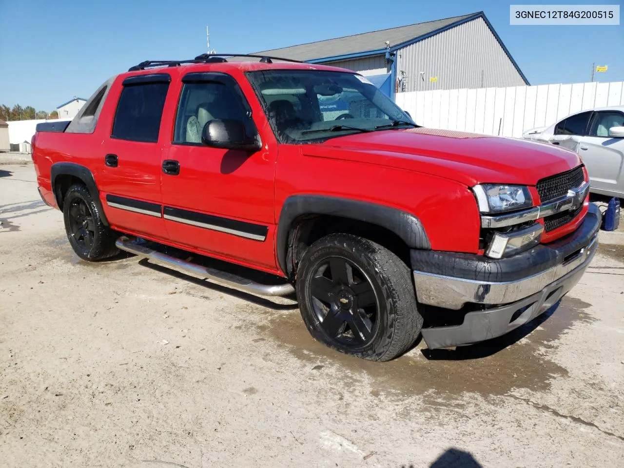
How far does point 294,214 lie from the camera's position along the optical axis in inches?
128

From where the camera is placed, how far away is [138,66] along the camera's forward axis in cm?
491

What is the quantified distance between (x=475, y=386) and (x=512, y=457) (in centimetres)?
66

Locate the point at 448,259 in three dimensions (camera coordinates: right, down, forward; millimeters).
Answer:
(707, 132, 2674)

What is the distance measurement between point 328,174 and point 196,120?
1.49m

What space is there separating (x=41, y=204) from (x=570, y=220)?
9612 millimetres

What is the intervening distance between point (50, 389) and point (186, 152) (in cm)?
186

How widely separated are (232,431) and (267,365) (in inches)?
28.7

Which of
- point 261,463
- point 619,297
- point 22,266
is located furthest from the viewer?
point 22,266

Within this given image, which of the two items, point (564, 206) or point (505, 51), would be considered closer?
point (564, 206)

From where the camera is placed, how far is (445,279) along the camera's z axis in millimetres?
2697

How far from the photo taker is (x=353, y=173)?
2.98 metres

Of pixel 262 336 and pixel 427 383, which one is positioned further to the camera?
pixel 262 336

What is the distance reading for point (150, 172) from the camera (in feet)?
13.9

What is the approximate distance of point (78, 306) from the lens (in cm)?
440

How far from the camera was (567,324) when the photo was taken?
3.89 metres

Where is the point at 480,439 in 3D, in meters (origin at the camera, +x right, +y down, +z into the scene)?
(0.82, 1.00, 2.51)

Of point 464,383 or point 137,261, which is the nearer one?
point 464,383

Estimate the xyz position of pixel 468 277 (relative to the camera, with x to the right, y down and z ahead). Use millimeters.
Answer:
(797, 222, 2629)

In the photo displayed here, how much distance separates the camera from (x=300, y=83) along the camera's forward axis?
3869 millimetres

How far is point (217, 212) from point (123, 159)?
129 cm

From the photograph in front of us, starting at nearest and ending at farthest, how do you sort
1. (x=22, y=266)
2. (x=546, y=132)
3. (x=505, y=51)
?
(x=22, y=266) < (x=546, y=132) < (x=505, y=51)

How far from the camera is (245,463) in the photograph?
7.75 ft
